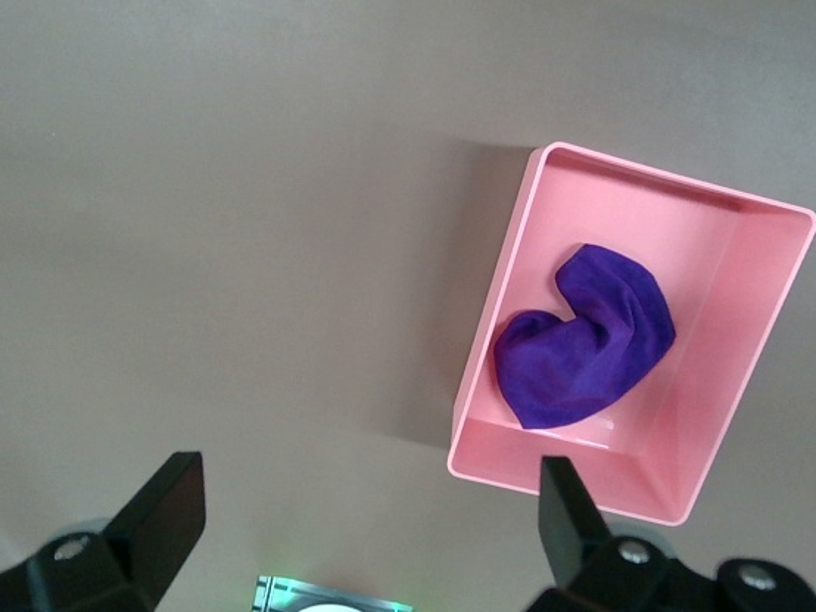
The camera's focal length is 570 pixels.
<question>If the image were rotated by four quarter turns, would the pink bin at (747,345) sit on the right or left?
[A] right
[B] left</question>
<answer>[A]</answer>
<question>After exchanging the two side halves of this picture, would the right half contain the cloth at (588,341)?
[A] yes
[B] no</question>
<answer>[B]</answer>
